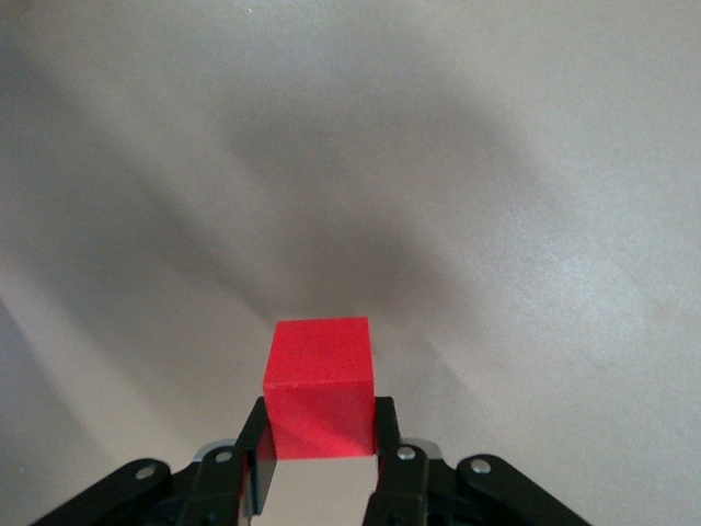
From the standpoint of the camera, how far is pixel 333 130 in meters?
0.196

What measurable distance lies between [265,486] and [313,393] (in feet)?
0.116

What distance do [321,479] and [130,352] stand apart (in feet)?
0.449

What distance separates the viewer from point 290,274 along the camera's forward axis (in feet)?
0.714

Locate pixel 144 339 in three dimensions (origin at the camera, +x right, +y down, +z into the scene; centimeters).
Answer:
(-12.4, 4.4, 25.1)

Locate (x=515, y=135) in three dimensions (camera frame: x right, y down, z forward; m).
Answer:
(0.068, -0.055, 0.178)

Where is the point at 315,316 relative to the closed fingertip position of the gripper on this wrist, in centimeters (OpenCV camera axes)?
(-0.8, -3.3, 5.6)

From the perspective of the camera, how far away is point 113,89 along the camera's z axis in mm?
219

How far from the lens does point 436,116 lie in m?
0.184

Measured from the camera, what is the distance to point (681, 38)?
157 mm

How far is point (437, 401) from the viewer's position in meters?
0.214

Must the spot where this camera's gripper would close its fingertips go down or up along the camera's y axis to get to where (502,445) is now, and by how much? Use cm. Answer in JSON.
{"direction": "down", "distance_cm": 3.1}

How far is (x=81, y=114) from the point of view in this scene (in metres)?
0.226

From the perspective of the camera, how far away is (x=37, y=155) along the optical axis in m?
0.239

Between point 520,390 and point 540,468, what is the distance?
0.043 m

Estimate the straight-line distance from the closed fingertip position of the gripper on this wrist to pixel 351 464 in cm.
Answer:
8.8

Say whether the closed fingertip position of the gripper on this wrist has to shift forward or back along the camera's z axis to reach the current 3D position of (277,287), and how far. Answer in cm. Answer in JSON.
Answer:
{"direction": "forward", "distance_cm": 5.8}

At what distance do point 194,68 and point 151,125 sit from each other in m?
0.038

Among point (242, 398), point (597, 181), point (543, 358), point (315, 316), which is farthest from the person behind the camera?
point (242, 398)

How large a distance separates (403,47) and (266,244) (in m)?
0.112

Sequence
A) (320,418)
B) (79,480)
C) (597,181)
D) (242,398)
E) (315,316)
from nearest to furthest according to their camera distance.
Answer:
(320,418)
(597,181)
(315,316)
(242,398)
(79,480)

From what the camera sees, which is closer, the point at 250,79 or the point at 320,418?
the point at 320,418

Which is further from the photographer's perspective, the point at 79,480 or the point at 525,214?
the point at 79,480

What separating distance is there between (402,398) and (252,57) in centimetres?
18.2

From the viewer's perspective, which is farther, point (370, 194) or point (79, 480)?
point (79, 480)

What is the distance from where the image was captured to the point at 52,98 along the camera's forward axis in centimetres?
22.9

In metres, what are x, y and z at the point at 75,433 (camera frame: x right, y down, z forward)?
(-0.188, 0.114, 0.283)
